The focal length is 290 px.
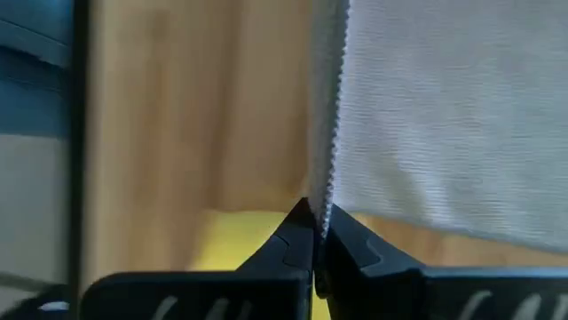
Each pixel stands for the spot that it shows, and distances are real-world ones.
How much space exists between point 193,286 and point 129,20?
0.196 metres

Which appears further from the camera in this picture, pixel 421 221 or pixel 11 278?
pixel 11 278

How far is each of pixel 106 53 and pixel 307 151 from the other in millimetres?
142

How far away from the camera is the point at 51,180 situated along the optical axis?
1107 mm

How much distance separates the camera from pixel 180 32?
0.567 feet

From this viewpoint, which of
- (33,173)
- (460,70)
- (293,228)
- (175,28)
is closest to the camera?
(293,228)

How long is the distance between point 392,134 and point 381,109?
0.015 meters

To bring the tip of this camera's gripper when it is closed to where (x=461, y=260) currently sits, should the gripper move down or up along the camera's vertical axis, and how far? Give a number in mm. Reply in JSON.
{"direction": "down", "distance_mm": 38}

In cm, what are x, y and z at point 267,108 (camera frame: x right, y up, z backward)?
(-1.3, 3.1, -17.0)

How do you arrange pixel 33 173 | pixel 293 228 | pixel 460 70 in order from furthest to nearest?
pixel 33 173 > pixel 460 70 > pixel 293 228

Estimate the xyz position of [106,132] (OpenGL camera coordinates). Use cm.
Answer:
(-12.0, 1.9, -18.7)

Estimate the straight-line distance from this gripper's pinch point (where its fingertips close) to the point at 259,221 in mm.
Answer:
77

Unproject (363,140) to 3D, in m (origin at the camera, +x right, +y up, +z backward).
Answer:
(0.040, 0.011, -0.155)

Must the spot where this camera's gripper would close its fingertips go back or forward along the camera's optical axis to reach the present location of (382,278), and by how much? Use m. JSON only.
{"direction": "back", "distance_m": 0.060}

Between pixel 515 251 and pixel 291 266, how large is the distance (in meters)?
0.161

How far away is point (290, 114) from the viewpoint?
16.8 cm

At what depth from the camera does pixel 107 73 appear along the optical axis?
7.19 inches

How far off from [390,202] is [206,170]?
111 millimetres

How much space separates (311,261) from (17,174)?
151.4 centimetres

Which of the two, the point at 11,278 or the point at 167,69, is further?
the point at 11,278

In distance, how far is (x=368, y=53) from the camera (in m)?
0.151

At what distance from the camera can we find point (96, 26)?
0.592 ft

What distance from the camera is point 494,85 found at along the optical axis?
0.492ft

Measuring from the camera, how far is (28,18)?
18.07 inches

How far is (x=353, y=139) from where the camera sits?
15.6 cm

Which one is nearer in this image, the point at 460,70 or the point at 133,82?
the point at 460,70

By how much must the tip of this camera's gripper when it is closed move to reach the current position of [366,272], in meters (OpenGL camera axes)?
(0.005, -0.004, 0.052)
